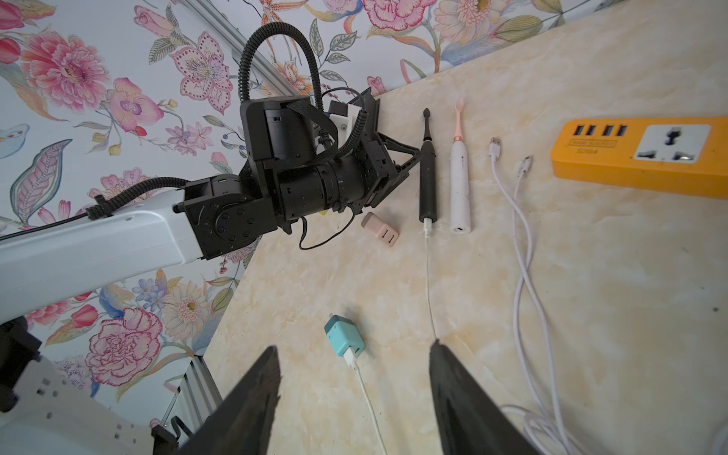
- How should I move — left/right, up/down — so the gripper aims at the orange power strip? I need it in centimetres.
= right: 23.9; up: 3.6
- lateral delta fingertips to the teal charger plug at x=339, y=329
I need it in centimetres.
= left: 2.3
- How far should the end effector advance along its axis to be level with the teal charger plug at x=339, y=329? I need it in centimetres. Leave out the unit.
= 17.7
- 63 cm forward along the gripper axis — would that still leave it short of the pink charger?
= No.
- Along the approach direction, how far is the orange power strip past the fingertips? I need it in centimetres. Leave out the unit.
= 16.6
- Determine the left-right offset of the pink charger from the fingertips. I need it in centimetres.
= right: 2.3
